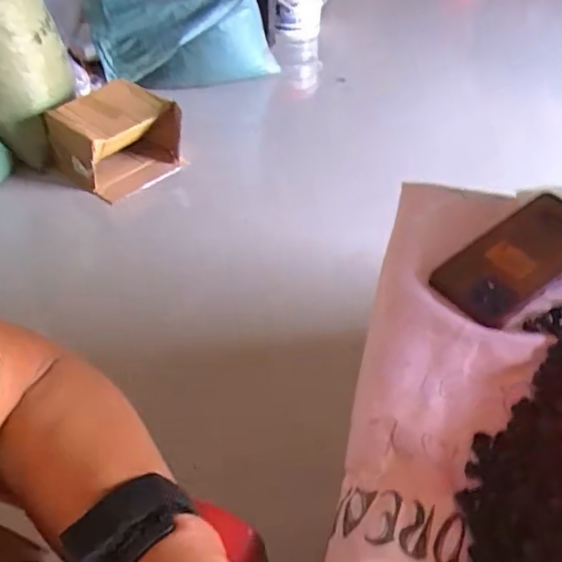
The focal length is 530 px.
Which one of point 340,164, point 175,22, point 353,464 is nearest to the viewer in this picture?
point 353,464

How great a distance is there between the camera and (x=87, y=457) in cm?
25.6

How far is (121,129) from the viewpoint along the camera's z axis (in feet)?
3.805

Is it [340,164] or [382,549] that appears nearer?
[382,549]

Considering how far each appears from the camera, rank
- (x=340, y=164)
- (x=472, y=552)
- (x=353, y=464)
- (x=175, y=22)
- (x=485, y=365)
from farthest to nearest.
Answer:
(x=340, y=164) → (x=175, y=22) → (x=485, y=365) → (x=353, y=464) → (x=472, y=552)

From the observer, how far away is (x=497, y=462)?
32.7 centimetres

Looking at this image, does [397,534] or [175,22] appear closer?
[397,534]

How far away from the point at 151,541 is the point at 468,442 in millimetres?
215

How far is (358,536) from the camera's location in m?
0.304

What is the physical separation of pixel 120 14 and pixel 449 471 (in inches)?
46.63

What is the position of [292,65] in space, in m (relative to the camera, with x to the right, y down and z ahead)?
(0.036, -0.597, 1.511)

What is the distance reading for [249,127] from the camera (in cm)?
153.2

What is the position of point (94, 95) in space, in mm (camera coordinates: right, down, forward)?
(-402, -401, 1204)

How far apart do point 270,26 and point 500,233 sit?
1.151m

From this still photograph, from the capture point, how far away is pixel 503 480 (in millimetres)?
318

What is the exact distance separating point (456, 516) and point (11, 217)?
136.4 centimetres

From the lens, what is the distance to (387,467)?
331 millimetres

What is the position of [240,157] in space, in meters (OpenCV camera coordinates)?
(-0.117, -0.365, 1.614)

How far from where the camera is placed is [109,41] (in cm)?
125.1

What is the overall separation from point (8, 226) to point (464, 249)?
4.167ft

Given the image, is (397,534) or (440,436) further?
(440,436)

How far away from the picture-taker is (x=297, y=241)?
1.912 meters

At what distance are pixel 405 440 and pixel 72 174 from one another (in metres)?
1.111
